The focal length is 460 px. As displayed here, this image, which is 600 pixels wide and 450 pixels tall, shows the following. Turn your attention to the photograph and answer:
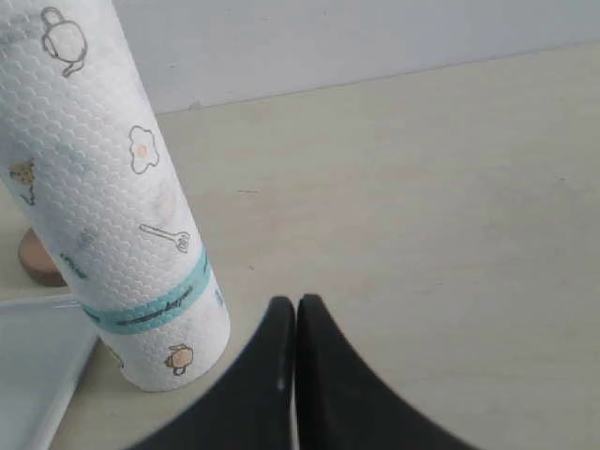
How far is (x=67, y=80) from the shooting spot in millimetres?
199

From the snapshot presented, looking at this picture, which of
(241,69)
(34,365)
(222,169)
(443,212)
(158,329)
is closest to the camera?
(158,329)

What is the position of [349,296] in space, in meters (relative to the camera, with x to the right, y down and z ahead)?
(0.038, 0.068, 0.345)

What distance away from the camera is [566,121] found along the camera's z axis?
476 millimetres

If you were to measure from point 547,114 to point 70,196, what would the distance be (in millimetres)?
468

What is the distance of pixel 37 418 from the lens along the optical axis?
1.016 feet

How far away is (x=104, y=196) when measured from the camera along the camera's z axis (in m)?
0.229

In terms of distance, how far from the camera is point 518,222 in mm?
374

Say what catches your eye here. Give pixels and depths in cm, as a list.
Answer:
- paper towel roll (112,196): 23.1 cm

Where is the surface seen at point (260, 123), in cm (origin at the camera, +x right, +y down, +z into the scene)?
(-5.1, -10.9, 61.2)

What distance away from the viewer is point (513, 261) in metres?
0.343

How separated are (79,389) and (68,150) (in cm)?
19.8

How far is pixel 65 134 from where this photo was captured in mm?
207

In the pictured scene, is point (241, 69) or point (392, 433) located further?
point (241, 69)

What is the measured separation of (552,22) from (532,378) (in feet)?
1.620

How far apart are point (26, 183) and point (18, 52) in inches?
2.46

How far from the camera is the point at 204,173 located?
53.2cm
